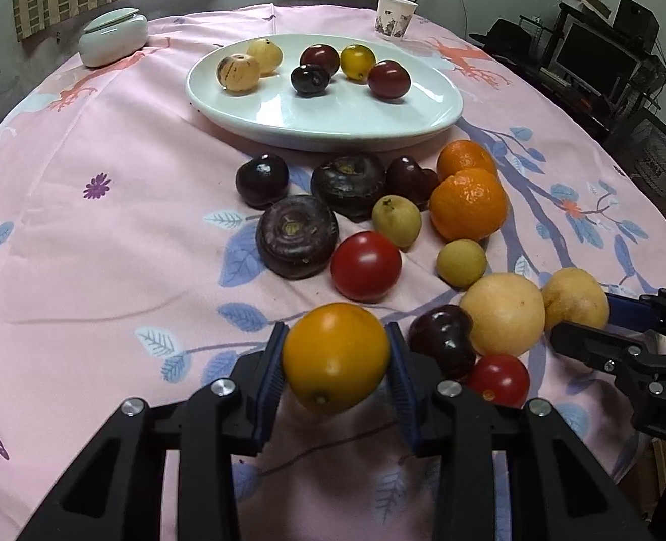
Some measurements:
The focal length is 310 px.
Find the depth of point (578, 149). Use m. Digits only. 0.278
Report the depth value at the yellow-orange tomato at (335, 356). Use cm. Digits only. 9.0
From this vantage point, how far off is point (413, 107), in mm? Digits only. 261
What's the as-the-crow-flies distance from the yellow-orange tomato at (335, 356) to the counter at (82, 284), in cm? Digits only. 14.9
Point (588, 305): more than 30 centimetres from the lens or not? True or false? False
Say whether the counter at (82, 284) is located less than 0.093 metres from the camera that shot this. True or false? False
